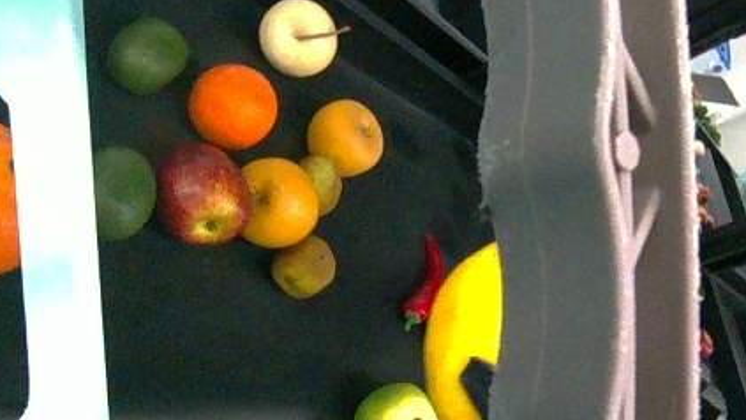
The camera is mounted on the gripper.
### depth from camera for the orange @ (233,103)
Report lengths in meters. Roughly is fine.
Around 0.62 m.

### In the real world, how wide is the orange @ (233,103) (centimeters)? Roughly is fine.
Around 8 cm across.

